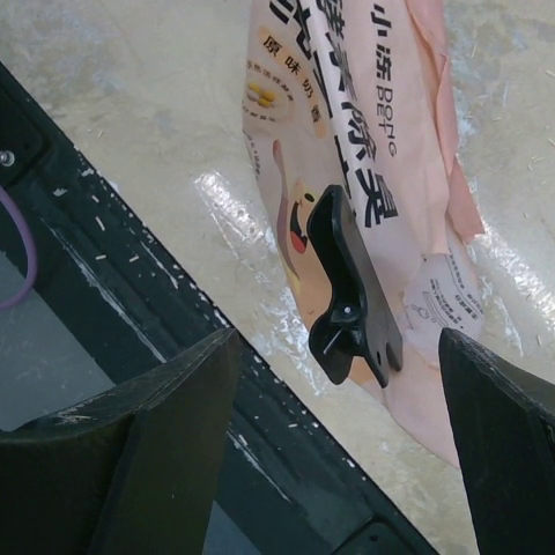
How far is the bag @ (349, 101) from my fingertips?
I estimate 9.2 cm.
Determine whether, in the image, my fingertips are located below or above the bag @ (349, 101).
In the image, the fingertips are below the bag @ (349, 101).
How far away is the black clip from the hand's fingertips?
My estimate: 1.5 cm.
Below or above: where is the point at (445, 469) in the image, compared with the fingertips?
The point at (445, 469) appears below the fingertips in the image.
